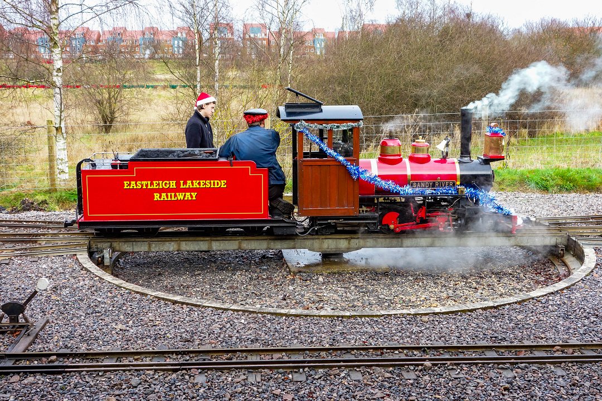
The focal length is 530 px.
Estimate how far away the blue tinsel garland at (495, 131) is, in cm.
861.7
